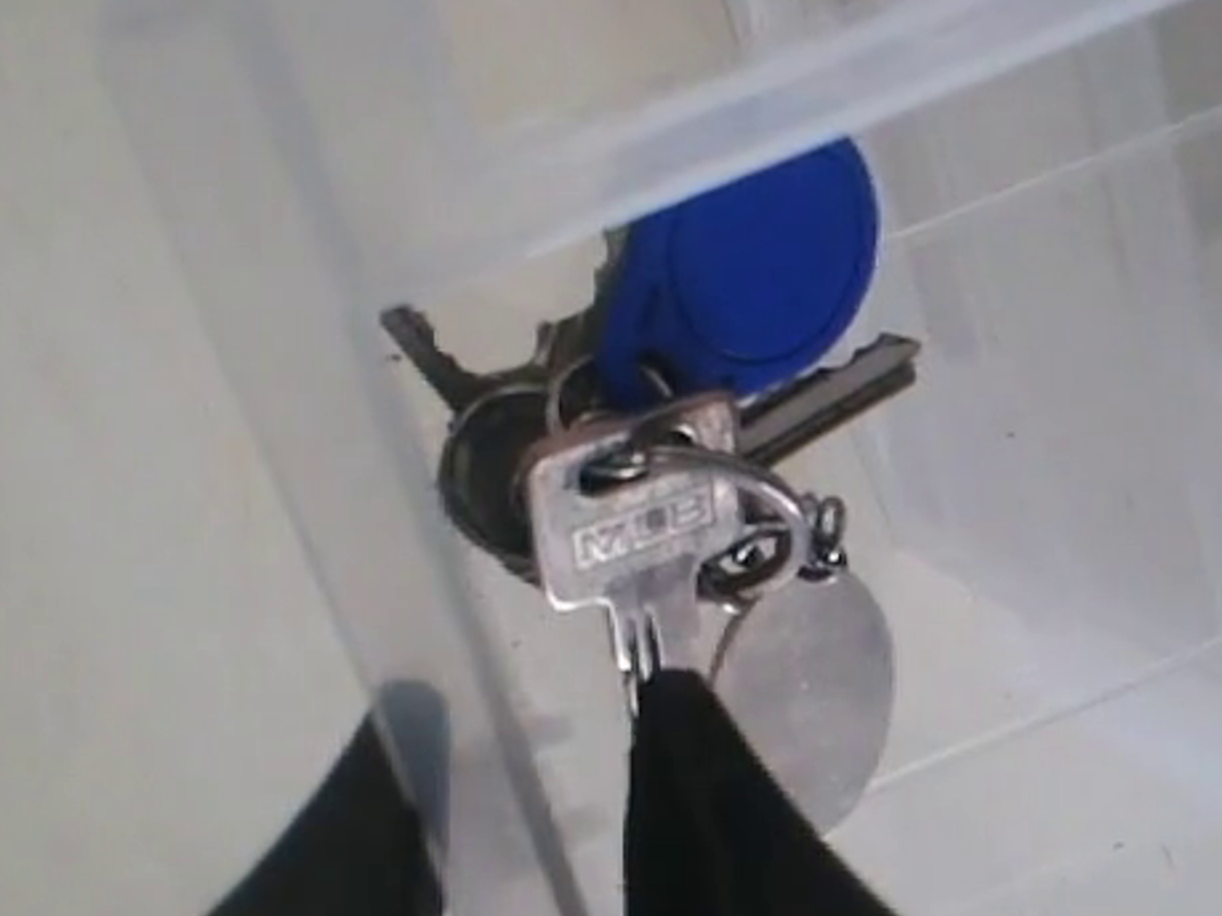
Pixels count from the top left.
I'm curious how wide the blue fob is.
Just about 0.024 m.
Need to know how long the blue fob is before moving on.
My estimate is 0.034 m.
